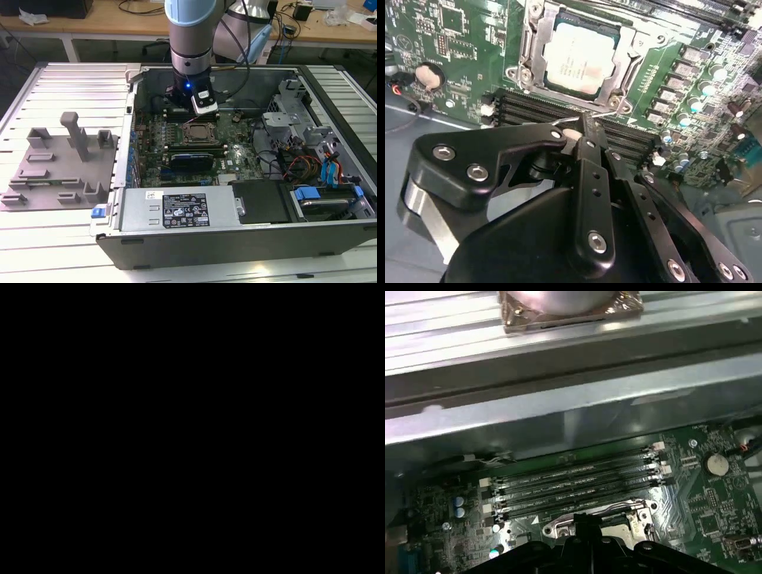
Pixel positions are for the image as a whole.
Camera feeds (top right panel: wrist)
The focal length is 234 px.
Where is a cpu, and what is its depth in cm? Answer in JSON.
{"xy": [577, 56], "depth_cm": 16.0}
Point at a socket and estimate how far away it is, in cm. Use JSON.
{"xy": [532, 50], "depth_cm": 16.3}
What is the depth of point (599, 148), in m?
0.12
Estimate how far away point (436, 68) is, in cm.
18.7
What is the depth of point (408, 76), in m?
0.19
